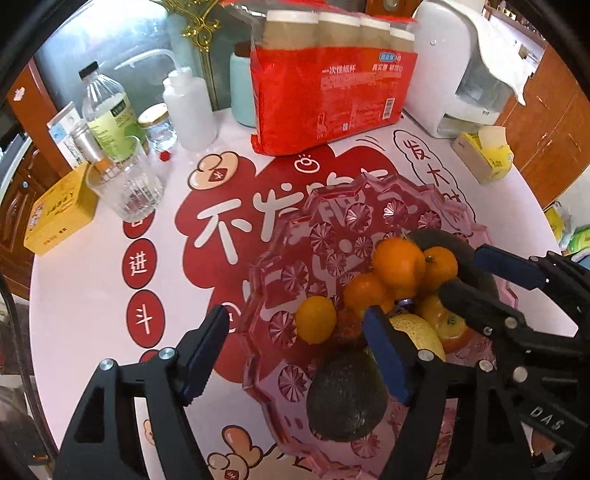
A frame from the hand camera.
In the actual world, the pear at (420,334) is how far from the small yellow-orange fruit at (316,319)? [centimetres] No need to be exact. It's about 8 cm.
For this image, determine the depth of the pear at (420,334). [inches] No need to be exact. About 6 in from the camera.
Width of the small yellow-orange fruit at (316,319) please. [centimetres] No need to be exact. About 3 cm, judging by the image.
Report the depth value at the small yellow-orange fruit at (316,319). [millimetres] Close to 160 mm.
